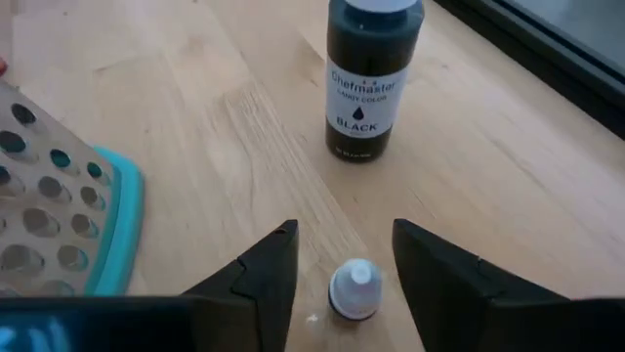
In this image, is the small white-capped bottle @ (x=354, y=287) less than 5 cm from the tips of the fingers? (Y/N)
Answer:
Y
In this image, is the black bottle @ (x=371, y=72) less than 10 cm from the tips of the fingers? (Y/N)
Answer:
Y
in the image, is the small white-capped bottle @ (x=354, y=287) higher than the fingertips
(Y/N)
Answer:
N
